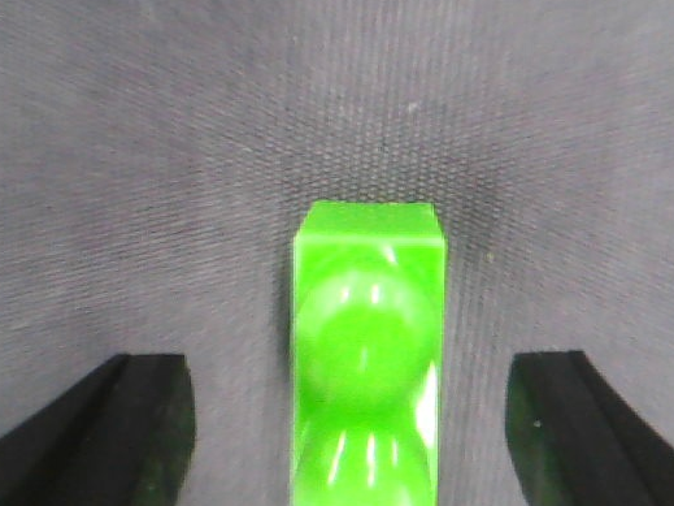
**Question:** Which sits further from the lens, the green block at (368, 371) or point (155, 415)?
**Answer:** The green block at (368, 371) is more distant.

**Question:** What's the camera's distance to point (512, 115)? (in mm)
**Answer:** Approximately 151 mm.

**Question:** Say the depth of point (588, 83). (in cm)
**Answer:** It's about 14.8 cm away.

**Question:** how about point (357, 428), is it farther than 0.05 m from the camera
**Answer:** yes

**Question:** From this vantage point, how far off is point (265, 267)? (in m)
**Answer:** About 0.167 m from the camera.

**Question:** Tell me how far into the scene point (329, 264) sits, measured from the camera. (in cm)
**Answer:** 13.1 cm.

